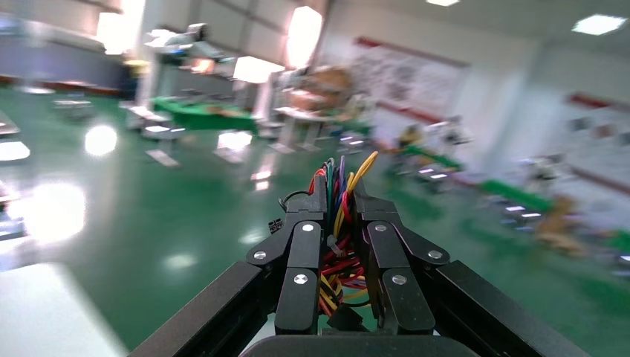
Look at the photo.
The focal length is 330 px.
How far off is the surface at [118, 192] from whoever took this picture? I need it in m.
~2.46m

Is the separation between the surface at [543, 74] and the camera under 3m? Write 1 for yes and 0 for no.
0

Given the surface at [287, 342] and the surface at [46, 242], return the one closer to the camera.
the surface at [287, 342]

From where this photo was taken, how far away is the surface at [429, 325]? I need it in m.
~0.08m

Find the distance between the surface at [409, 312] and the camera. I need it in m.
~0.08m

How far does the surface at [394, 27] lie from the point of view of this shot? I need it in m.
~5.52m

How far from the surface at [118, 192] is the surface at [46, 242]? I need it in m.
~0.74m

